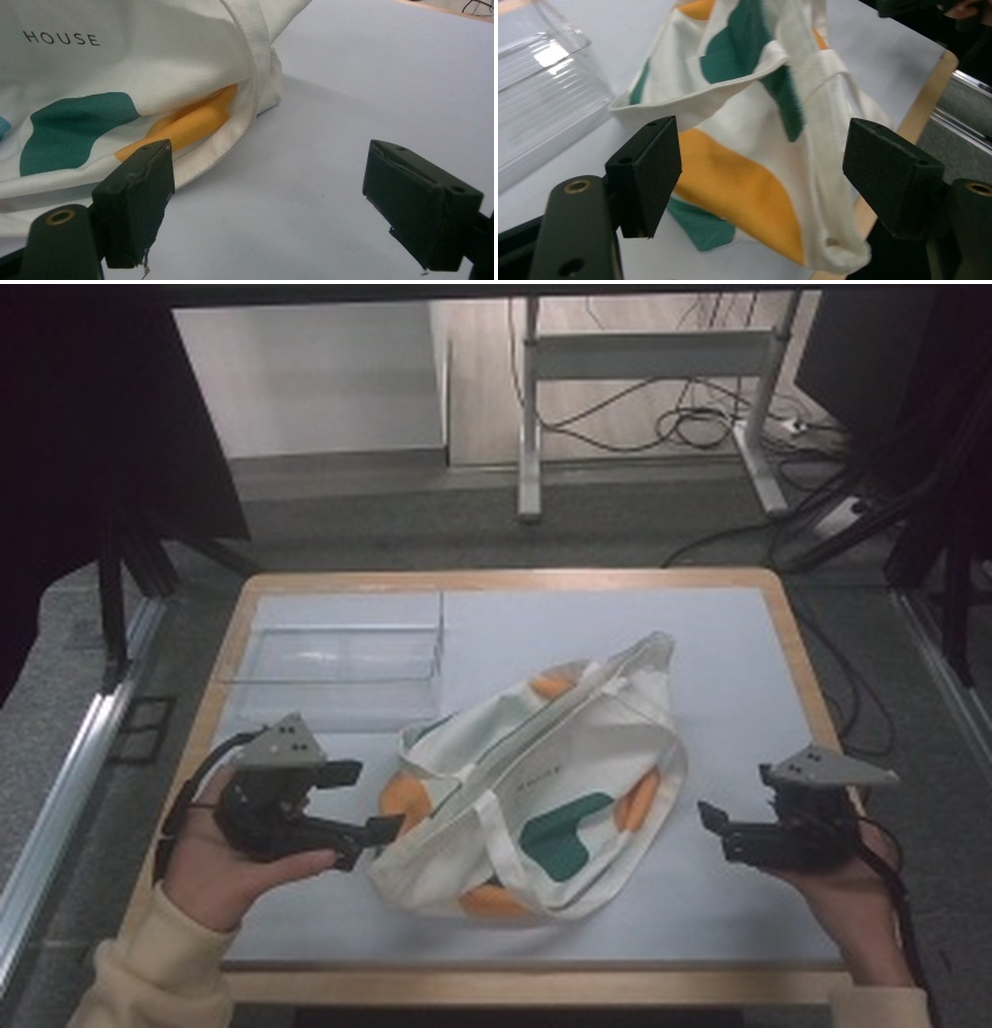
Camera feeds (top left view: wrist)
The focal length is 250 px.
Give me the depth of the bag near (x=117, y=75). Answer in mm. About 201 mm.
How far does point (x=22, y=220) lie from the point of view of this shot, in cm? 16.9 cm, roughly.
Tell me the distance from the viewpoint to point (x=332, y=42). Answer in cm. It's about 29.6 cm away.
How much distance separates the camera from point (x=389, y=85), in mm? That's 255 mm.
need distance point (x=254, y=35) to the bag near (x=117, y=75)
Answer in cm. I'd say 12.6 cm.
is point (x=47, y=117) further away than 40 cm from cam no
